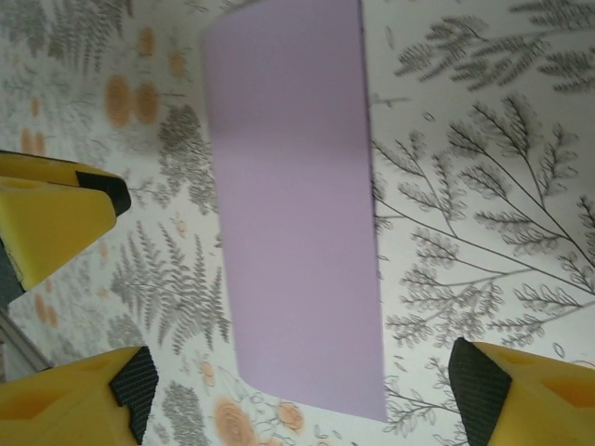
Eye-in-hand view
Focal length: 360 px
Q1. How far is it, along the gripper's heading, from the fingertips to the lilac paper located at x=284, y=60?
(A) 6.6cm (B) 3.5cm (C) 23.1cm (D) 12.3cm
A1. D

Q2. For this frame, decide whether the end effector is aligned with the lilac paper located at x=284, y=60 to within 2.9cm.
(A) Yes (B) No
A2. B

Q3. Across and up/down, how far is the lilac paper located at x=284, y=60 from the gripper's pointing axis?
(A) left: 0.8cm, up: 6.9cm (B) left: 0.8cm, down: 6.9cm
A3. A

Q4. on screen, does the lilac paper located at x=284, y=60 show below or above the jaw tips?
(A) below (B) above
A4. B

